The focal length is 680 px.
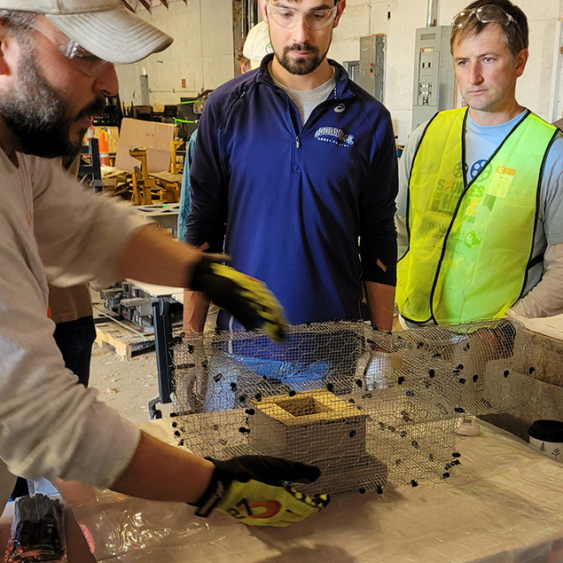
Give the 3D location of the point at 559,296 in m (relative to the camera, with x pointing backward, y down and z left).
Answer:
(-1.78, 0.04, -0.73)

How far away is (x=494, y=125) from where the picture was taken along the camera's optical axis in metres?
1.90

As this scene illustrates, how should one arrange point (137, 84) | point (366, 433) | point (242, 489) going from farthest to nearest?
point (137, 84) → point (366, 433) → point (242, 489)

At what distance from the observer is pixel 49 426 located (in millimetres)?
842

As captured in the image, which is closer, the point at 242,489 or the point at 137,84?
the point at 242,489

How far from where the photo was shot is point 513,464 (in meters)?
1.31

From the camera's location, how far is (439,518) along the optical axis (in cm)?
112

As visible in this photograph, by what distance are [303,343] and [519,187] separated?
2.53 ft

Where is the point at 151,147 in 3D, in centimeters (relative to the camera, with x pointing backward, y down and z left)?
(-510, -99, 97)

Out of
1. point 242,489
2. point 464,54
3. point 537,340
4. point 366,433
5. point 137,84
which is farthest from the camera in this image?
point 137,84

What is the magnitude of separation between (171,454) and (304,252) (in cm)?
86

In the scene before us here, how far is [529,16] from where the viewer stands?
505 cm

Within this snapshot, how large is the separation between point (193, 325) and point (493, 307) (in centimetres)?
81

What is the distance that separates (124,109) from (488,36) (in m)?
6.22

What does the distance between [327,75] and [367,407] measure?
0.94 metres

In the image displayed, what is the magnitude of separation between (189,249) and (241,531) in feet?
1.76

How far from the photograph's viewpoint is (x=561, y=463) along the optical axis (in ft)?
4.41

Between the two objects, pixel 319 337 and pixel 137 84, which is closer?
pixel 319 337

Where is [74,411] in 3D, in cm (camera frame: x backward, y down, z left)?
(-86, 16, 26)

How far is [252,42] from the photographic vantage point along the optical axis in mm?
2544

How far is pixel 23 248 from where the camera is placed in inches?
36.4

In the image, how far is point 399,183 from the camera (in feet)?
6.75

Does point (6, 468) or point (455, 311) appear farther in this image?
point (455, 311)
